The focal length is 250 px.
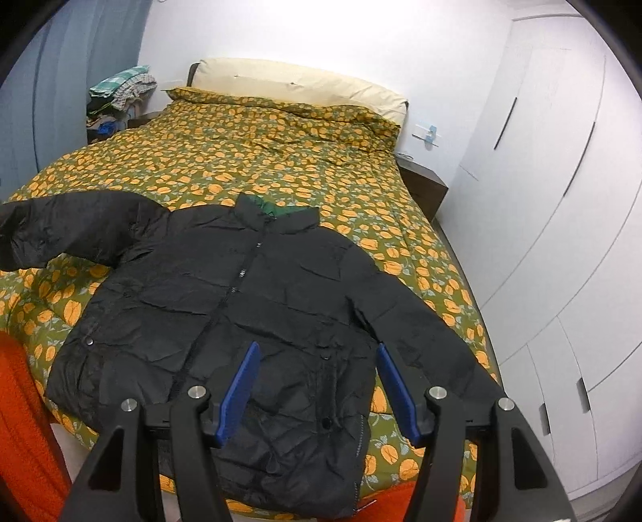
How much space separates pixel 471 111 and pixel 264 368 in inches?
88.34

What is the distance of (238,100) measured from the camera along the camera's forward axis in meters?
1.273

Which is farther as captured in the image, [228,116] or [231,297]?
[228,116]

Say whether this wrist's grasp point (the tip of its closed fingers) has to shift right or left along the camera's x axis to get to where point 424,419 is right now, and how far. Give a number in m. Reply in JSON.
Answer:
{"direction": "right", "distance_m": 0.034}

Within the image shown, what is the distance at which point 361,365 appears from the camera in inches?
13.35

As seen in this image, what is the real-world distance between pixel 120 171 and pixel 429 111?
2.015 metres

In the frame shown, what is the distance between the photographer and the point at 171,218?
0.514 meters

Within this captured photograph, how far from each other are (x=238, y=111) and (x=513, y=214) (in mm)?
1800

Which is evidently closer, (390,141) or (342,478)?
(342,478)

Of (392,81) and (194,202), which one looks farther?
(392,81)

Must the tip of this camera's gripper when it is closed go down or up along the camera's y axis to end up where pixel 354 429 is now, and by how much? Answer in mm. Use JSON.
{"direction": "down", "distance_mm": 140}

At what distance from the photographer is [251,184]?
0.773 m

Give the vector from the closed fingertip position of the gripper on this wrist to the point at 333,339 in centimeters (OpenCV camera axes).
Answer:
(2.7, 6.2, 26.0)

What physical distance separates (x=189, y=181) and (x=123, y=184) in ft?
0.816

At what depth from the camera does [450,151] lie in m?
1.649

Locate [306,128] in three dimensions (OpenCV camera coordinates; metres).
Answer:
(-0.057, -0.923, 1.334)

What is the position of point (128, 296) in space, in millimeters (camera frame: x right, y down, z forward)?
(-318, 32, 332)

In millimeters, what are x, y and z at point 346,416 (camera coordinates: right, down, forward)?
(36, 165, 262)

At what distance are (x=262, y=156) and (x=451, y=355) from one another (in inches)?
41.56

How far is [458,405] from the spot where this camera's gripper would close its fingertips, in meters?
0.079

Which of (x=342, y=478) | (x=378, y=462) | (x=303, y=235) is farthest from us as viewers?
(x=303, y=235)

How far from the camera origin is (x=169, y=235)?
475 mm

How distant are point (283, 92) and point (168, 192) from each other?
1234mm

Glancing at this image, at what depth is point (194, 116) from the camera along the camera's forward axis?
1.218m

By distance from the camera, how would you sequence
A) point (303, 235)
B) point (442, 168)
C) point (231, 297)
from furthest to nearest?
point (442, 168)
point (303, 235)
point (231, 297)

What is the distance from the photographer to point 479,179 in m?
1.419

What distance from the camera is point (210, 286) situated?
0.406 m
